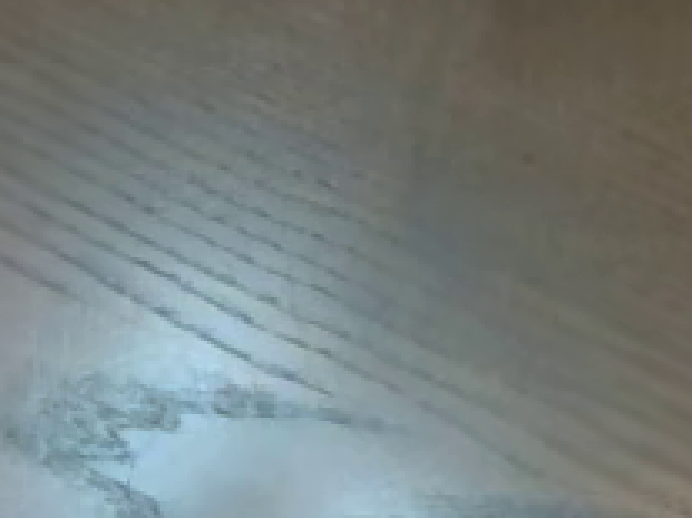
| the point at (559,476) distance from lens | 12 in |
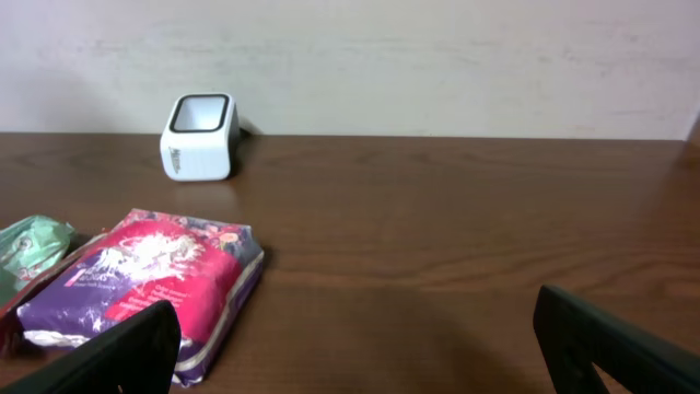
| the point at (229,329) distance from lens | 11 in |
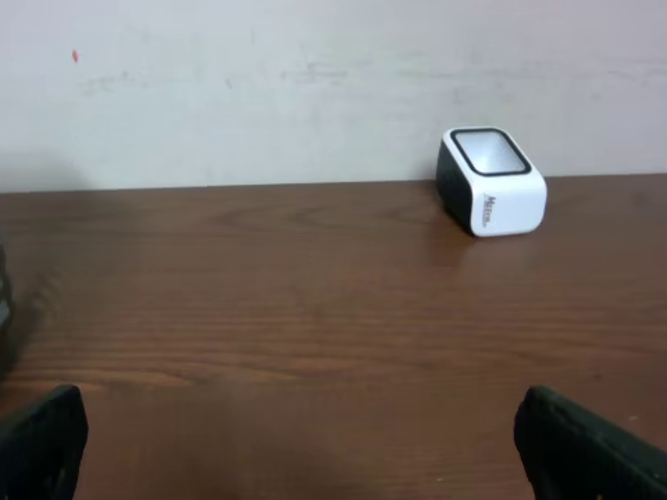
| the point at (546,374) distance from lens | 13 in |
